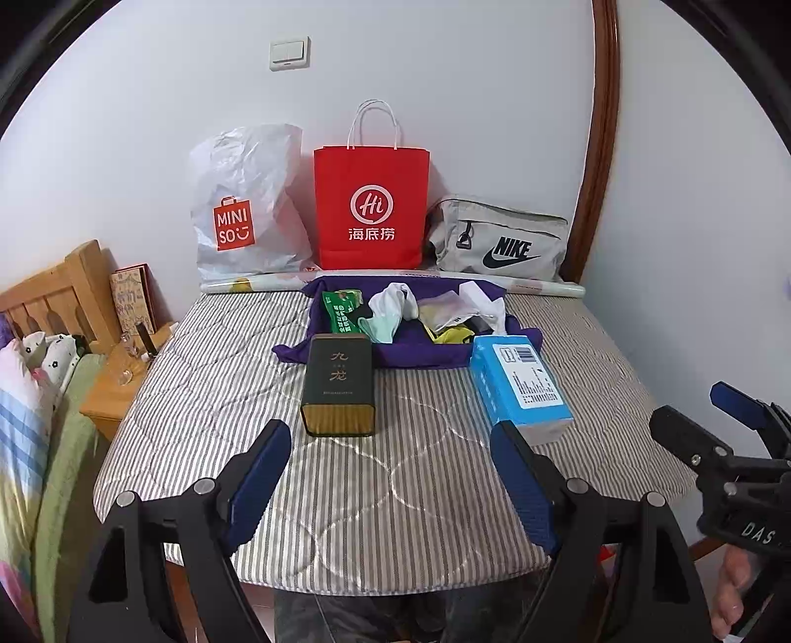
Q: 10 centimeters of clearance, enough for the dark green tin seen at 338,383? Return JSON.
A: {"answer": true}
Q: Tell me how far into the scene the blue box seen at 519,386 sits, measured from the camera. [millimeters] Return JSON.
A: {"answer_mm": 340}
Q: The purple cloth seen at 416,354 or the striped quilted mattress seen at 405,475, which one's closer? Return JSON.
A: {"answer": "striped quilted mattress"}
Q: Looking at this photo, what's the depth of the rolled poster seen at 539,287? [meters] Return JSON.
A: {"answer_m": 0.625}
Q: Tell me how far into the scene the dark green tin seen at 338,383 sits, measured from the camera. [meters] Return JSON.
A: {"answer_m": 0.324}
